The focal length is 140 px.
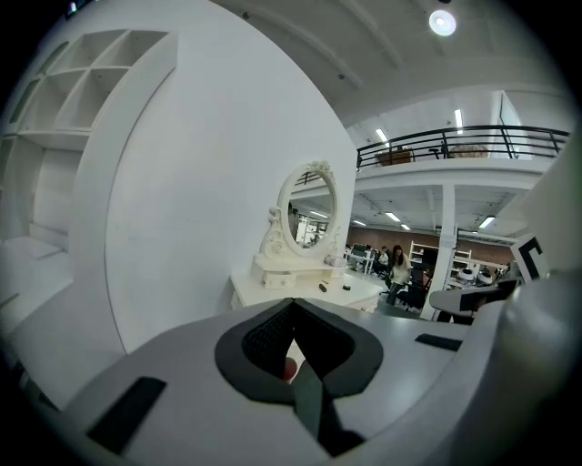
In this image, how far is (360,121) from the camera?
3340 millimetres

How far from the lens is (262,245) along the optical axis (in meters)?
0.787

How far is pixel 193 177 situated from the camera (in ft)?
1.797

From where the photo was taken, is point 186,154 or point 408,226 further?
point 408,226

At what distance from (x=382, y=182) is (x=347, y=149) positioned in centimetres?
211.4

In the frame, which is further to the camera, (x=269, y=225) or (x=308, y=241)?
(x=308, y=241)

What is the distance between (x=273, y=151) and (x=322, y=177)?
16.93 inches

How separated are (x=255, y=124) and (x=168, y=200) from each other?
2.049ft

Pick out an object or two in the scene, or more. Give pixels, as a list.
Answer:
- railed mezzanine (464, 138)

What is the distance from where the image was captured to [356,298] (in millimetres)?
675

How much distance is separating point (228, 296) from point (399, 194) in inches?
159.08

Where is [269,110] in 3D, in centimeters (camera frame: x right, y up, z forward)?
(-14.5, 76.5, 69.2)

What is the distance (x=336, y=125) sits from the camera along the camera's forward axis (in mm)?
1063

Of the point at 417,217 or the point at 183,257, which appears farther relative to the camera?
the point at 417,217

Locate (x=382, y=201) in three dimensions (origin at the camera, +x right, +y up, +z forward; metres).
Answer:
(2.945, 1.009, 4.009)

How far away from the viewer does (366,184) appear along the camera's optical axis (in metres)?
3.022

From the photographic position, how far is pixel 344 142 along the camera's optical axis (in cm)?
113.6

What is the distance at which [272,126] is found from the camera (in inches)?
28.51
